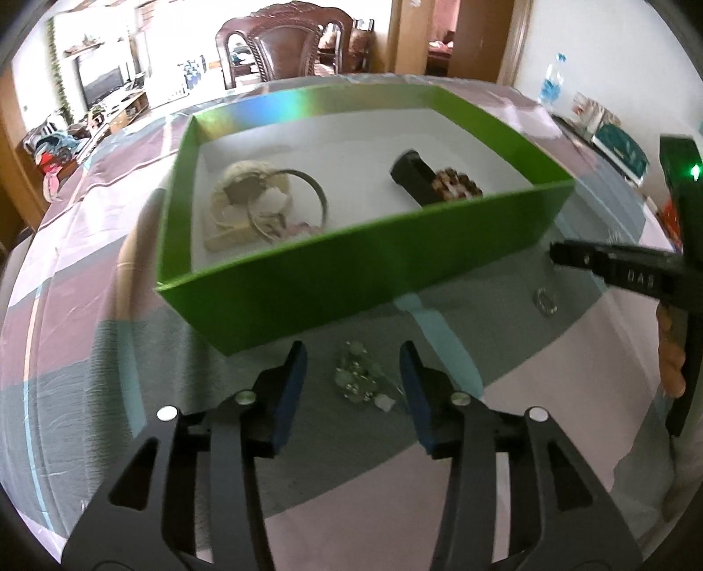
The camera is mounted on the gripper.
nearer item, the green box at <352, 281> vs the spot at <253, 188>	the green box at <352, 281>
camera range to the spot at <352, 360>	6 inches
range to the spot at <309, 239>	4 inches
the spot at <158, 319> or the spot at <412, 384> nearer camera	the spot at <412, 384>
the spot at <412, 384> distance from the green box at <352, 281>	2 inches
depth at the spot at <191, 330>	6 inches
